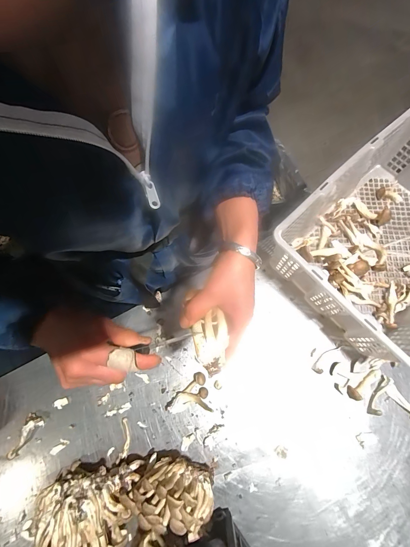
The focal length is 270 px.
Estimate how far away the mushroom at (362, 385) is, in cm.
56.3
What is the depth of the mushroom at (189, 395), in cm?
55.9
